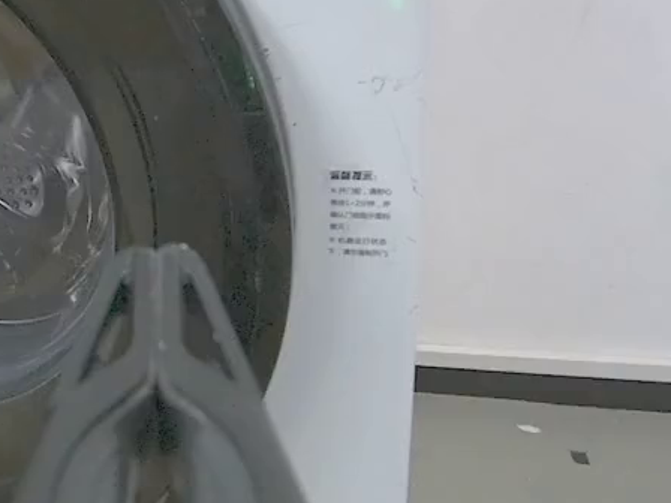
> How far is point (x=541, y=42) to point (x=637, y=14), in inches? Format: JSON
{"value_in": 3.8}
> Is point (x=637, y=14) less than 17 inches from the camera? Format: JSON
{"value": false}
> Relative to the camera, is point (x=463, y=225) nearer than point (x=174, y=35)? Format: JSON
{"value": false}
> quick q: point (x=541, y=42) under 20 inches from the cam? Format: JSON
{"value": false}
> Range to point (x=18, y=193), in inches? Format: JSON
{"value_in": 17.6}
